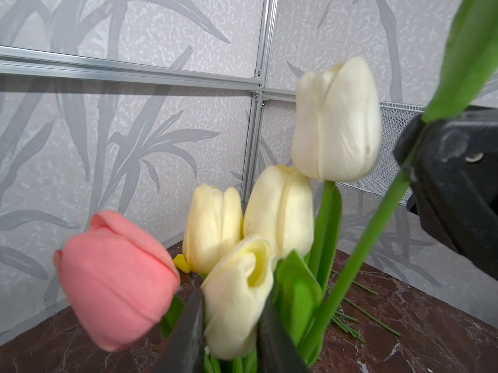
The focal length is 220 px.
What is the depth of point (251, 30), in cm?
64.5
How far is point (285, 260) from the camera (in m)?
0.094
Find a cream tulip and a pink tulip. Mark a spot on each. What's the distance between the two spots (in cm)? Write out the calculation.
Cream tulip: at (337, 118), depth ≈ 8.5 cm
Pink tulip: at (124, 291), depth ≈ 6.9 cm
Offset across the image ≈ 9.2 cm
Depth offset = 8.5 − 6.9 = 1.6 cm
Straight-line distance = √(offset across the image² + depth offset²) = √(9.2² + 1.6²) = 9.3 cm
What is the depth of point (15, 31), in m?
0.292
